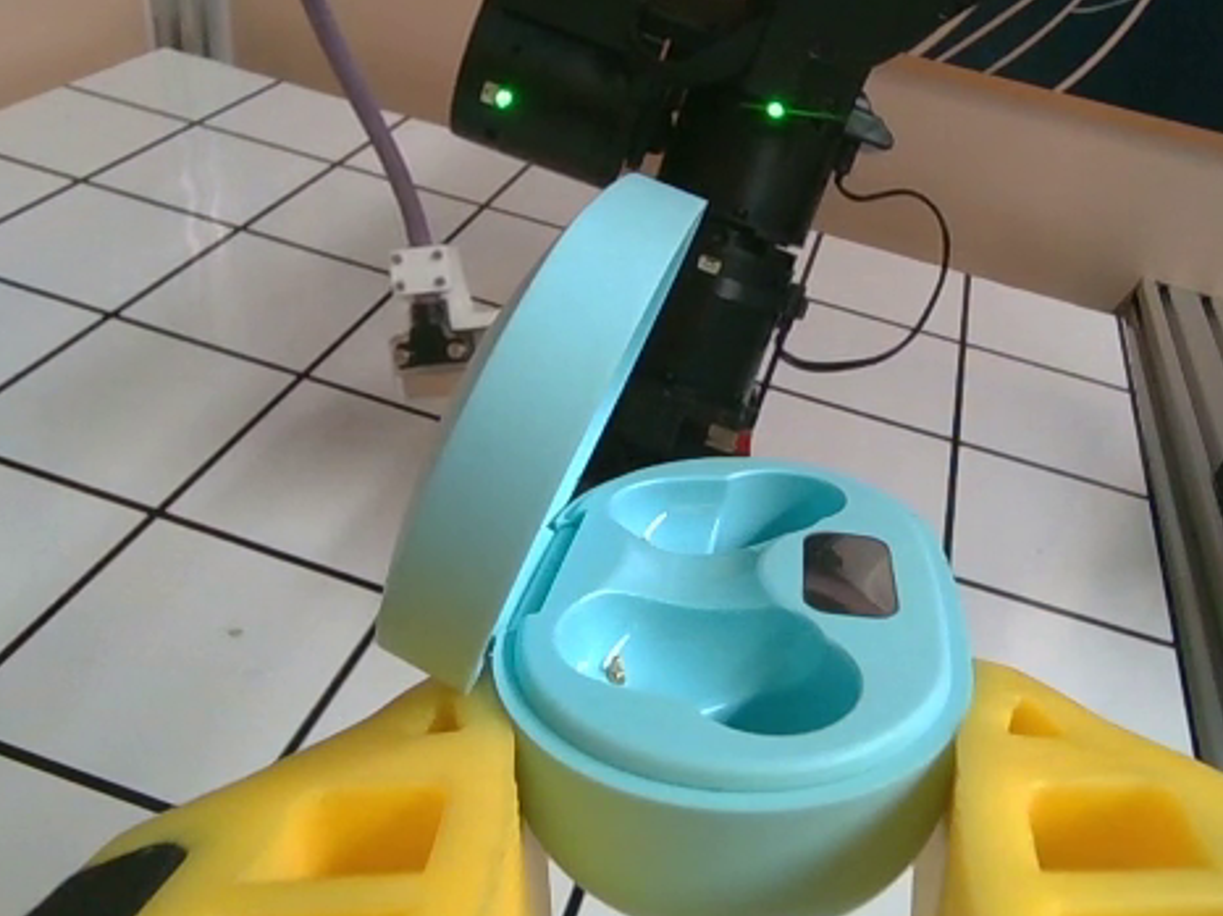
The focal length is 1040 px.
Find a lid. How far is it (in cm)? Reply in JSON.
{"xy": [547, 371], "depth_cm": 7.7}
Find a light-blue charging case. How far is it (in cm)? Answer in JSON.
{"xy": [728, 646], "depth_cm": 8.4}
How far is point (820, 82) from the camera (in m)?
0.305
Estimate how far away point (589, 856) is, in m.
0.073
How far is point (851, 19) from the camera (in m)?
0.291
